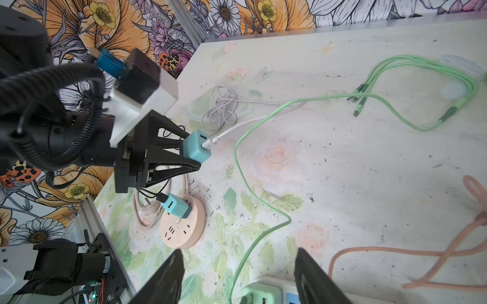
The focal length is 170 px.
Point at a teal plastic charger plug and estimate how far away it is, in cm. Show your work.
Pixel: (262, 293)
Edge pixels: (242, 293), (282, 293)
Size in the image = 282 - 242 = 40 px
Physical size: about 4.9 cm
Depth = focal length * physical size / size in the image = 170 * 4.9 / 40 = 20.8 cm
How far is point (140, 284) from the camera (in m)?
0.37
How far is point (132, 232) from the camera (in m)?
0.44
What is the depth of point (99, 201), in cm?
57.6
